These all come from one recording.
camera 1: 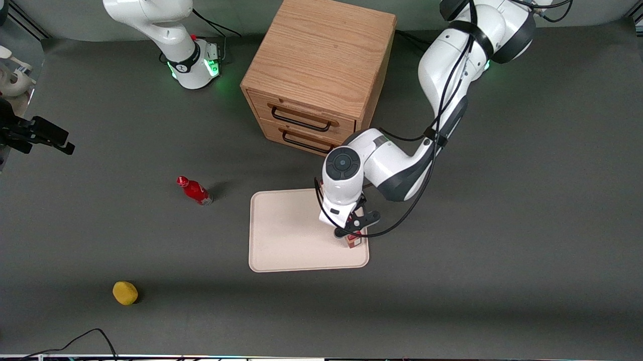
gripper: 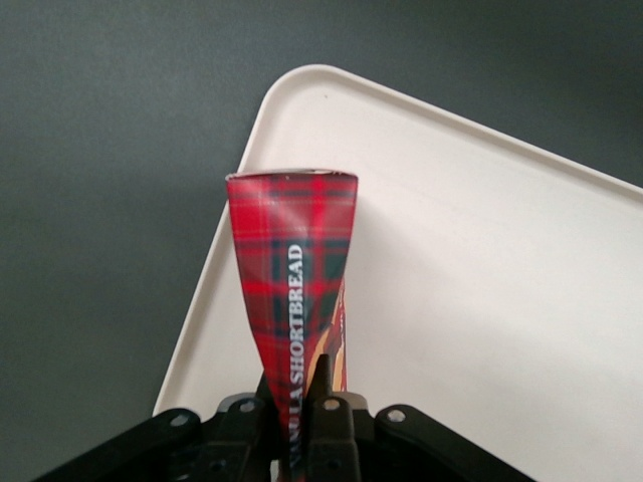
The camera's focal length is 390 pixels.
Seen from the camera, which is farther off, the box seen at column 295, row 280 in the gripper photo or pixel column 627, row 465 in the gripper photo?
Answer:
Between pixel column 627, row 465 in the gripper photo and the box seen at column 295, row 280 in the gripper photo, the one that lies farther from the camera is pixel column 627, row 465 in the gripper photo.
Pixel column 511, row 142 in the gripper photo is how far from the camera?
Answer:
The estimated depth of pixel column 511, row 142 in the gripper photo from the camera is 22.9 centimetres.
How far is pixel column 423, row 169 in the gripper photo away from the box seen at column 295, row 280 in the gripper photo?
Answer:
The real-world distance between pixel column 423, row 169 in the gripper photo and the box seen at column 295, row 280 in the gripper photo is approximately 15.3 centimetres.
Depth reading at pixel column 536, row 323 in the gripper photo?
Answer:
Measured from the camera, pixel column 536, row 323 in the gripper photo is 24.2 centimetres away.
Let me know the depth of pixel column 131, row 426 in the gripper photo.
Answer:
Pixel column 131, row 426 in the gripper photo is at a depth of 25.0 centimetres.
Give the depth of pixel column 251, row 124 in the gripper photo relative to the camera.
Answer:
The estimated depth of pixel column 251, row 124 in the gripper photo from the camera is 23.4 centimetres.
